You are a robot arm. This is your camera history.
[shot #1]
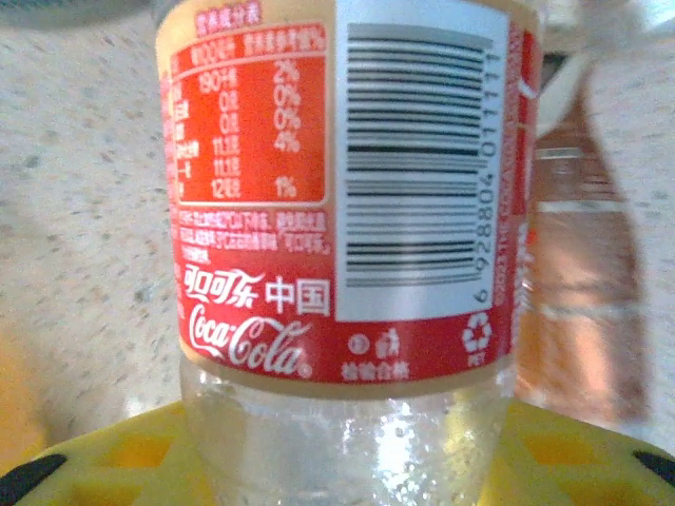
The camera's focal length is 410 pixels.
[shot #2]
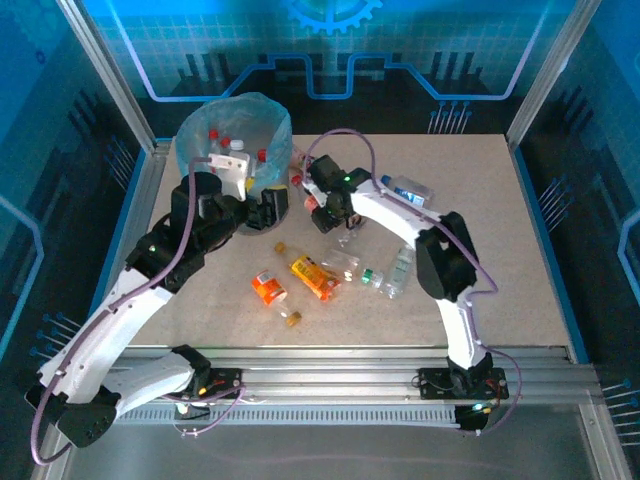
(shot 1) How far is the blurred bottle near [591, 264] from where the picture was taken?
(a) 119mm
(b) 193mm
(a)
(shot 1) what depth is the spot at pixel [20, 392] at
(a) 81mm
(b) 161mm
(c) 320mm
(b)
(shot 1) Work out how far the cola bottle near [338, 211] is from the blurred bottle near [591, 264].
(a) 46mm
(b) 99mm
(b)
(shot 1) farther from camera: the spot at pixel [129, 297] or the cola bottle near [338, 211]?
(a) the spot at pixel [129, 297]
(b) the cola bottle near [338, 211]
(a)
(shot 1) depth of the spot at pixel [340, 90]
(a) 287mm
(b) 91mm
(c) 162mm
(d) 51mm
(d)
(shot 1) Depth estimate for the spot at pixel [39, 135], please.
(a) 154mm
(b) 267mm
(a)
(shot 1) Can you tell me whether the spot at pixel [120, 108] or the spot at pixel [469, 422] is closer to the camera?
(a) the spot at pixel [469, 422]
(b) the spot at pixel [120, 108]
(a)
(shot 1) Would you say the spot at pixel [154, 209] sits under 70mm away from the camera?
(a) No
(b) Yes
(a)
